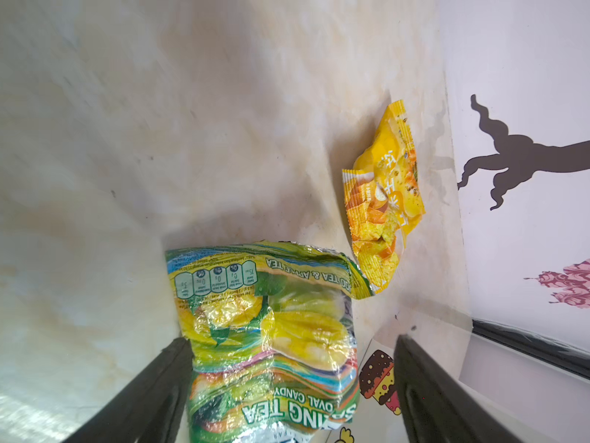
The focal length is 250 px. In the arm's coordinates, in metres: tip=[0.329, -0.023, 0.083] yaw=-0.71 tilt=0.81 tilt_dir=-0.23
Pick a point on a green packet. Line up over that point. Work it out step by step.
Green packet: pixel (263, 297)
Where the gripper would land: (221, 304)
Error right in the image ~ 0.019 m
Error up in the image ~ 0.001 m
Image right, in the arm's axes = (cos(yaw), sin(yaw)) = (cos(-0.71), sin(-0.71)) = (0.758, -0.652)
Image up, in the arm's axes = (-sin(yaw), cos(yaw)) = (0.652, 0.758)
Move = error right * image right + error up * image up = 0.019 * (0.758, -0.652) + 0.001 * (0.652, 0.758) = (0.015, -0.012) m
Target = tip + move = (0.329, -0.023) + (0.015, -0.012) = (0.344, -0.035) m
Length of the move = sqrt(0.015**2 + (-0.012)**2) = 0.019 m
Already lined up (within 0.02 m)? 0.019 < 0.02, so yes
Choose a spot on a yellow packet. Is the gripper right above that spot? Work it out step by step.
Yellow packet: pixel (383, 199)
Where the gripper would land: (221, 304)
Error right in the image ~ 0.130 m
Error up in the image ~ 0.046 m
Image right, in the arm's axes = (cos(yaw), sin(yaw)) = (cos(-0.71), sin(-0.71)) = (0.758, -0.652)
Image up, in the arm's axes = (-sin(yaw), cos(yaw)) = (0.652, 0.758)
Move = error right * image right + error up * image up = 0.130 * (0.758, -0.652) + 0.046 * (0.652, 0.758) = (0.129, -0.050) m
Target = tip + move = (0.329, -0.023) + (0.129, -0.050) = (0.458, -0.073) m
Length of the move = sqrt(0.129**2 + (-0.050)**2) = 0.138 m
Lined up (within 0.02 m)? 0.138 >= 0.02, so no
